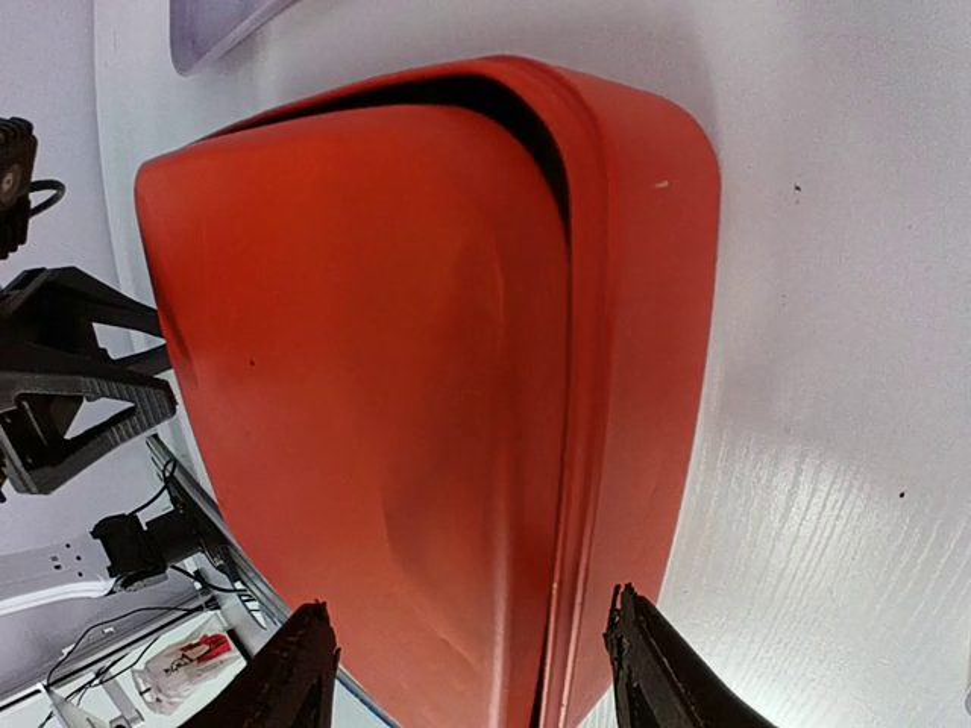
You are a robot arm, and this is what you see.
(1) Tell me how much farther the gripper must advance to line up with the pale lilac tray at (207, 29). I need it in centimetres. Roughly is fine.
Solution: 23 centimetres
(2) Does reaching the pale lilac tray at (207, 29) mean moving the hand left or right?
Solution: left
